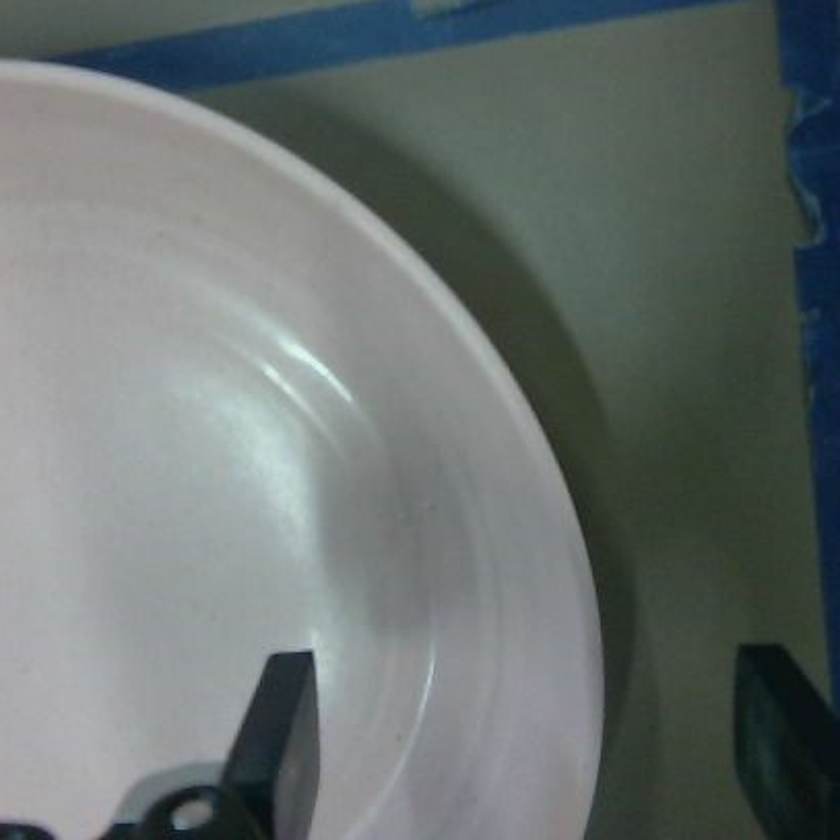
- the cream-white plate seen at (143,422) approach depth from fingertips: 3 cm
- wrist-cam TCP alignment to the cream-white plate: 7 cm to the left, 4 cm up
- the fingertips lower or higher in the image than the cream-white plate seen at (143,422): lower
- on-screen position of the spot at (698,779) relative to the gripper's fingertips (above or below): below
